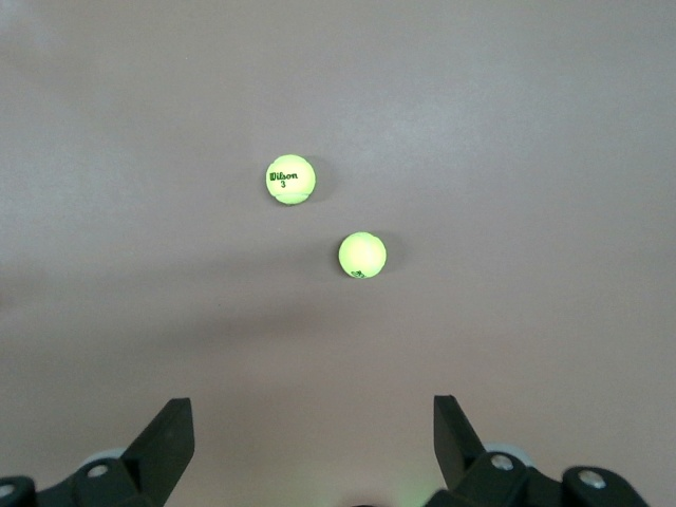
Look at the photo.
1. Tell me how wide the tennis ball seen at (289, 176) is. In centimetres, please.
6.7
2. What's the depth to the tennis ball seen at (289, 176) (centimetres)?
54.7
